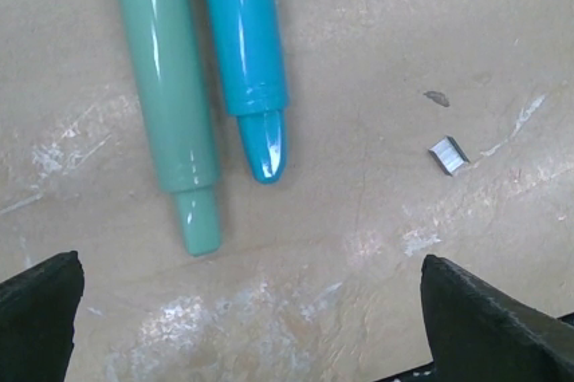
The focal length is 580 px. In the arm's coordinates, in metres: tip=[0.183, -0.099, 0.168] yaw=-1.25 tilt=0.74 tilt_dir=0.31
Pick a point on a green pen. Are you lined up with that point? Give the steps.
Green pen: at (165, 47)
Going straight down, the gripper lands at: (259, 188)
Gap right in the image ≈ -0.043 m
Gap up in the image ≈ 0.070 m
Image right, in the arm's axes = (cos(yaw), sin(yaw)) = (cos(-1.25), sin(-1.25)) = (0.315, -0.949)
Image up, in the arm's axes = (-sin(yaw), cos(yaw)) = (0.949, 0.315)
Move = gap right × image right + gap up × image up = -0.043 × (0.315, -0.949) + 0.070 × (0.949, 0.315) = (0.053, 0.063) m
Target = tip + move = (0.183, -0.099) + (0.053, 0.063) = (0.236, -0.036) m
Distance to move = √(0.053² + 0.063²) = 0.082 m
Lined up (within 0.02 m)? 0.082 ≥ 0.02, so no
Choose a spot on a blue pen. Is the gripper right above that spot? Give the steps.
Blue pen: at (255, 40)
Going straight down, the gripper lands at: (259, 188)
Gap right in the image ≈ -0.002 m
Gap up in the image ≈ 0.073 m
Image right, in the arm's axes = (cos(yaw), sin(yaw)) = (cos(-1.25), sin(-1.25)) = (0.315, -0.949)
Image up, in the arm's axes = (-sin(yaw), cos(yaw)) = (0.949, 0.315)
Move = gap right × image right + gap up × image up = -0.002 × (0.315, -0.949) + 0.073 × (0.949, 0.315) = (0.069, 0.025) m
Target = tip + move = (0.183, -0.099) + (0.069, 0.025) = (0.252, -0.074) m
Distance to move = √(0.069² + 0.025²) = 0.073 m
Lined up (within 0.02 m)? 0.073 ≥ 0.02, so no
